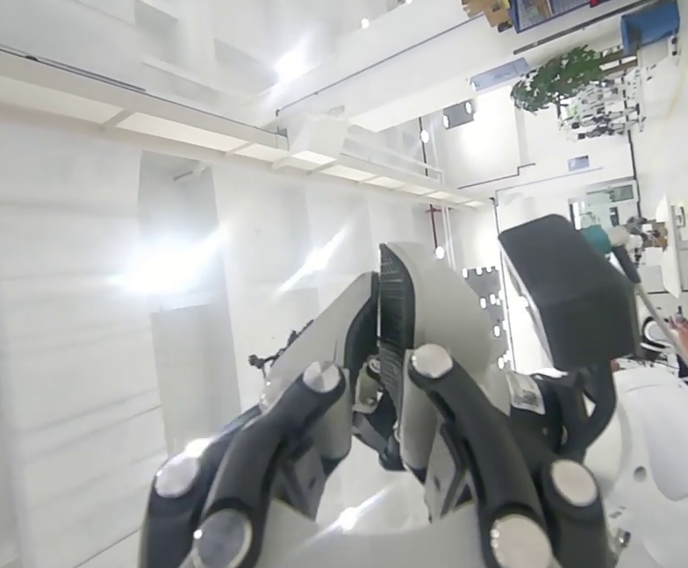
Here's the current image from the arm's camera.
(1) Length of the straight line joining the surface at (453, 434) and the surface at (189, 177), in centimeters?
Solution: 628 cm
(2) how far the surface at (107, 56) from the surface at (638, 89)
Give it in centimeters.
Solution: 652 cm
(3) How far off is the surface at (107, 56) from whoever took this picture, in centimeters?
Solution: 450 cm
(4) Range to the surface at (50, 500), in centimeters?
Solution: 442 cm
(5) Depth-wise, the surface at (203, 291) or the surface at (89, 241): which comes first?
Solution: The surface at (89, 241)
